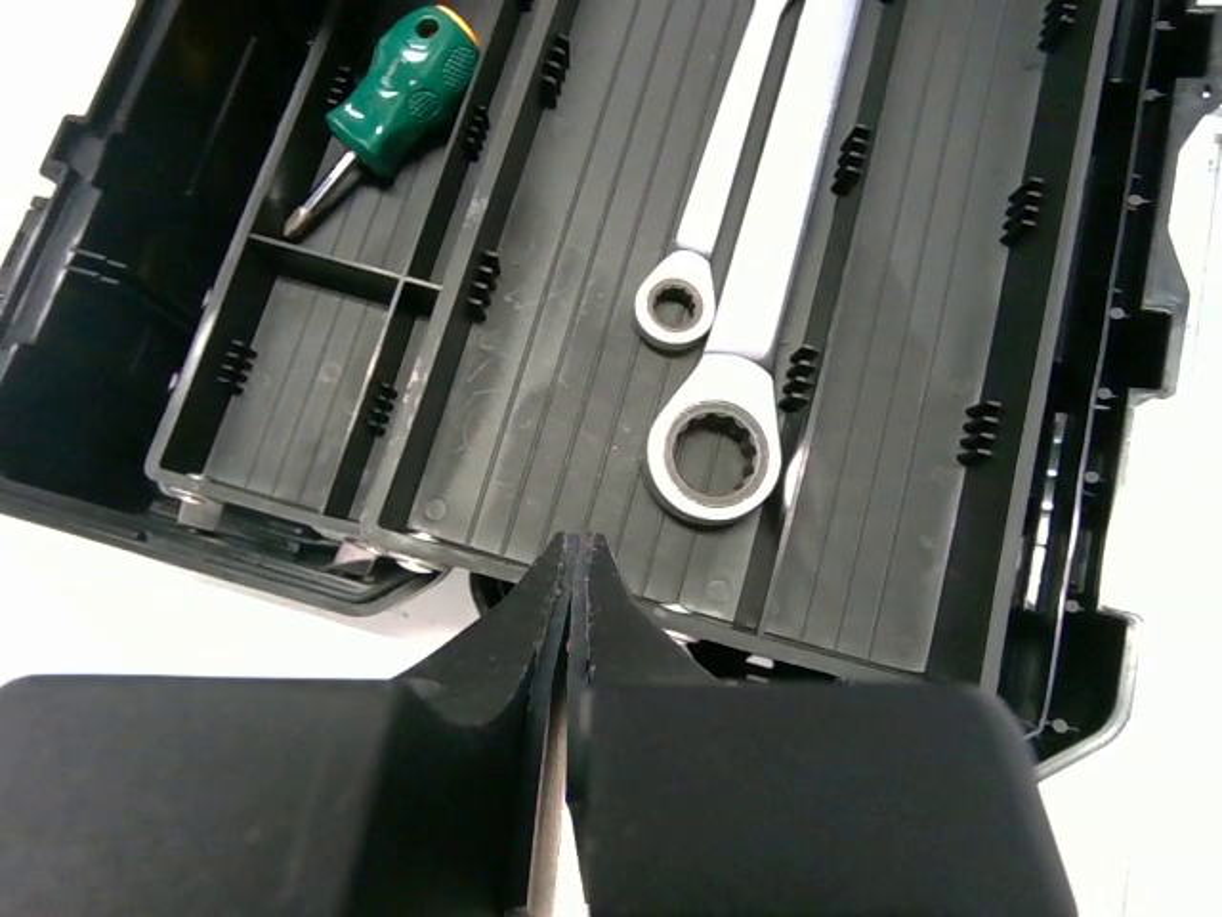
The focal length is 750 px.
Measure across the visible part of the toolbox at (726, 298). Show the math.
Actual size ~ 43.6 cm
Opposite edges: (58, 181), (1174, 377)
Size in the image = sqrt((1174 - 58)**2 + (377 - 181)**2) = 1133 px
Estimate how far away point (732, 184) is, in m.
0.212
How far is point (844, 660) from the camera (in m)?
0.180
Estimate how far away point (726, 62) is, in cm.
22.2
